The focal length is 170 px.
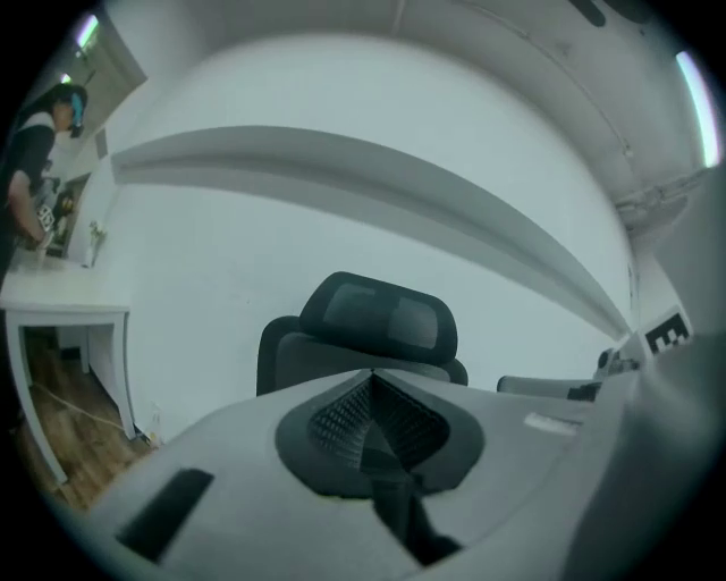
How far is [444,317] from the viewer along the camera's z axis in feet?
1.33

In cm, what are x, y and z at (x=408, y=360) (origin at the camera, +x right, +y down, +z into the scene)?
(11.0, 17.5, 39.9)

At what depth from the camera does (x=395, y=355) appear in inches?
15.70

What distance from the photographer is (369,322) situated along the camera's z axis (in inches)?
15.84

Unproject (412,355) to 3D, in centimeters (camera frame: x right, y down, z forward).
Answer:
(11.6, 16.2, 39.5)

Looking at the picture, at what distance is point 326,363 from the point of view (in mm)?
387

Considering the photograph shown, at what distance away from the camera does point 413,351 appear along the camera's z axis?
0.40m

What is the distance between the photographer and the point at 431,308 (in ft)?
1.37

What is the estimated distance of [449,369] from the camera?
40.8 cm

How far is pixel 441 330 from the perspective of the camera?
39.6 centimetres

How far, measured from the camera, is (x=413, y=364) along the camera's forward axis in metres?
0.40
